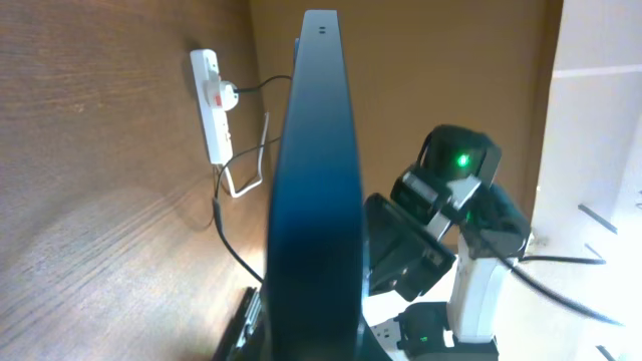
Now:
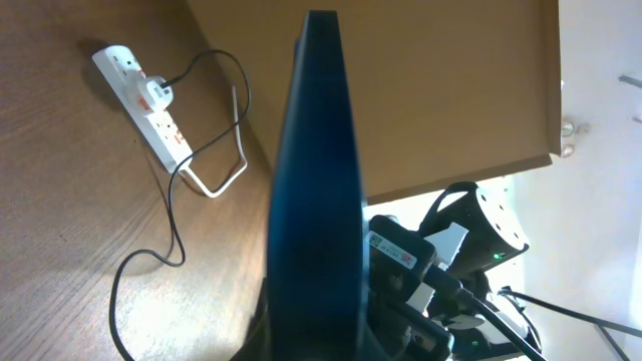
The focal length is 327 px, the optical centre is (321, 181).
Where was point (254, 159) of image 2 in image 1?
[266, 178]
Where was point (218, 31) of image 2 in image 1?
[271, 64]
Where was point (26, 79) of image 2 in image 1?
[151, 54]
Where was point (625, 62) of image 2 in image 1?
[585, 194]
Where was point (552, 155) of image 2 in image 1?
hidden
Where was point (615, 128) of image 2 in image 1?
[570, 249]
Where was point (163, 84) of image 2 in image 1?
[234, 90]
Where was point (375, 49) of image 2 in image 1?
[397, 117]
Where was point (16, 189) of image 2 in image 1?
[124, 131]
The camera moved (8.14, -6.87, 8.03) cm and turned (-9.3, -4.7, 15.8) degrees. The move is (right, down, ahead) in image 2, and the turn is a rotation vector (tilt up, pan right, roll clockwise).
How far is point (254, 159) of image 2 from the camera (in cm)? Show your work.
Match in image 1: (266, 178)
Lens distortion: small
With the camera's turn undone = (266, 178) rotated by (9.3, 4.7, -15.8) degrees = (286, 137)
Disparity in x = 286 − 254 = 32 px
Pixels from centre = 286 − 321 = -35 px
Depth = (focal length × move right − pixels from centre × move ahead) / disparity = (327 × 8.14 − (-35) × 8.03) / 32 = (2661.78 − (-281.05)) / 32 = 2942.83 / 32 = 92.0 cm
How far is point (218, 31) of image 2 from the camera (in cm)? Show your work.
Match in image 1: (271, 64)
Lens distortion: small
With the camera's turn undone = (271, 64) rotated by (9.3, 4.7, -15.8) degrees = (256, 19)
Disparity in x = 256 − 218 = 38 px
Pixels from centre = 256 − 321 = -65 px
Depth = (focal length × move right − pixels from centre × move ahead) / disparity = (327 × 8.14 − (-65) × 8.03) / 38 = (2661.78 − (-521.95)) / 38 = 3183.73 / 38 = 83.8 cm
